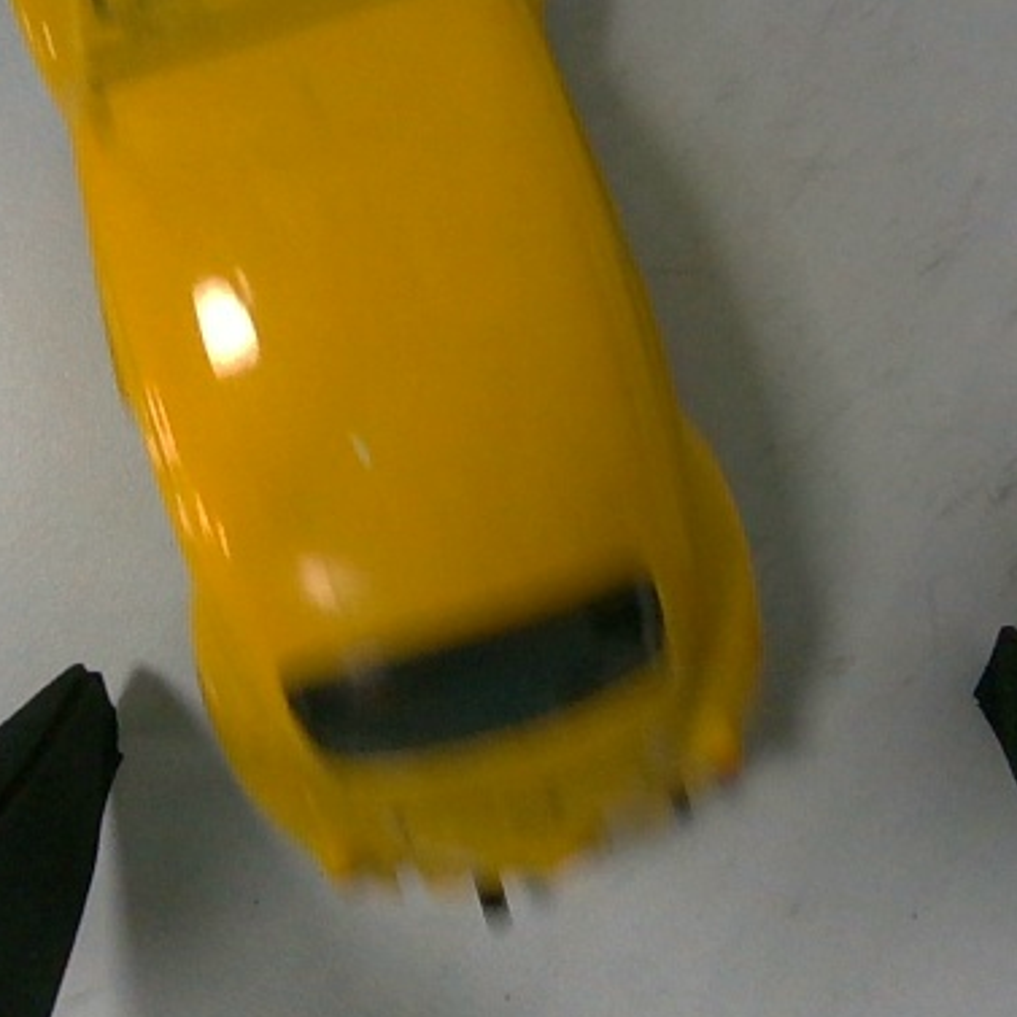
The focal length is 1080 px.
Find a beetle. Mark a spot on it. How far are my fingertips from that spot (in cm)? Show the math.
Where the fingertips would meet: pixel (503, 683), depth ~ 10.0 cm
Beetle: pixel (392, 376), depth ~ 7.4 cm
Ahead = object depth - fingertip depth = 7.4 - 10.0 = -2.6 cm
Right of the fingertips ~ -1.0 cm
Down from the fingertips ~ -2.7 cm
Distance = sqrt(ahead**2 + right**2 + down**2) = sqrt((-2.6)**2 + (-1.0)**2 + (-2.7)**2) = 3.9 cm
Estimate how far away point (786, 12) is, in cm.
11.0
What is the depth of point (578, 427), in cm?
7.5
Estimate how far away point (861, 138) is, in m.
0.109
